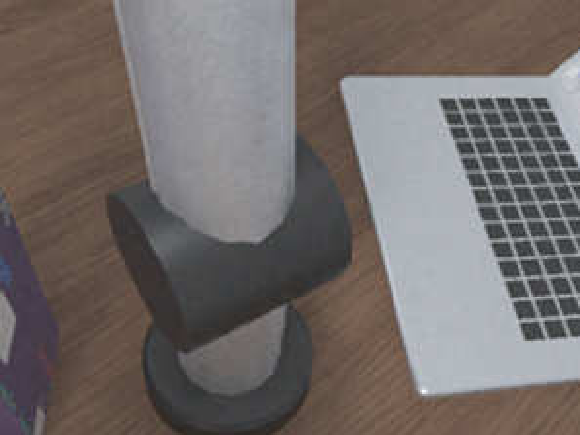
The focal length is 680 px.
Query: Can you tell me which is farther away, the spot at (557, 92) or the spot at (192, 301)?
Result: spot at (557, 92)
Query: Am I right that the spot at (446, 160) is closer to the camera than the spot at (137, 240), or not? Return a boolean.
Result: False
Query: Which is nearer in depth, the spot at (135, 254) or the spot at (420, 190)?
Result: spot at (135, 254)
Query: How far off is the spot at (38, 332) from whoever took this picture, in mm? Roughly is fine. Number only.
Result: 425
